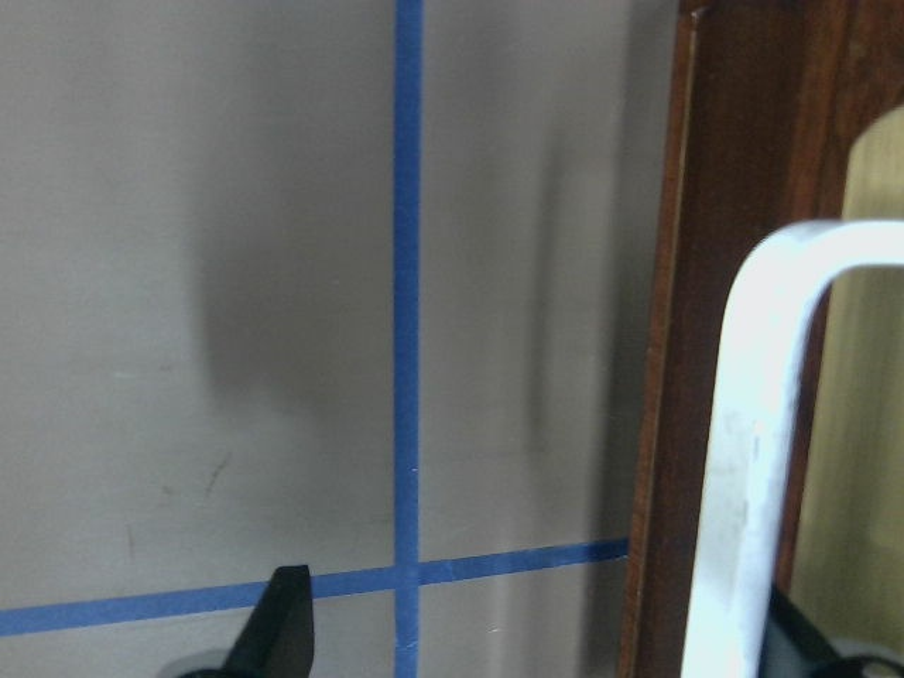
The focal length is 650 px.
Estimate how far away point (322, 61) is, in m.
0.22
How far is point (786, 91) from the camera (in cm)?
20.5
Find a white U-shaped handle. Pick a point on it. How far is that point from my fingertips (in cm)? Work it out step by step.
Where the fingertips would meet: pixel (506, 576), depth ≈ 16.0 cm
White U-shaped handle: pixel (783, 278), depth ≈ 13.4 cm
Forward = object depth - fingertip depth = 13.4 - 16.0 = -2.6 cm
Right of the fingertips ≈ 5.5 cm
Down from the fingertips ≈ -7.0 cm
Total distance = √(forward² + right² + down²) = √((-2.6)² + 5.5² + (-7.0)²) = 9.3 cm
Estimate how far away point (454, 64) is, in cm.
23.6
